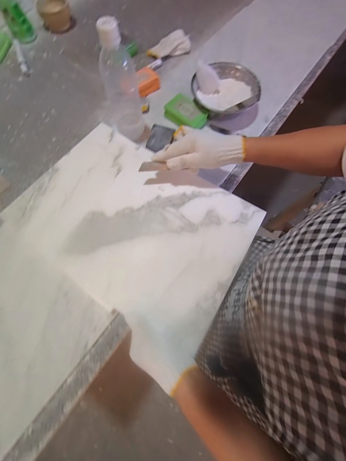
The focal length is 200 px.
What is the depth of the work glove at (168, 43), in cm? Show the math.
Edges: (147, 53), (190, 38)
Real size ≈ 13.3 cm
Size in pixels = √((190 - 147)² + (53 - 38)²) = 46 px
Depth = focal length · real size / size in pixels = 200 · 13.3 / 46 = 57.8 cm
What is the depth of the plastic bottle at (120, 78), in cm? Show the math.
Edges: (105, 15), (134, 141)
Real size ≈ 25.8 cm
Size in pixels = √((134 - 105)² + (141 - 15)²) = 129 px
Depth = focal length · real size / size in pixels = 200 · 25.8 / 129 = 40.0 cm
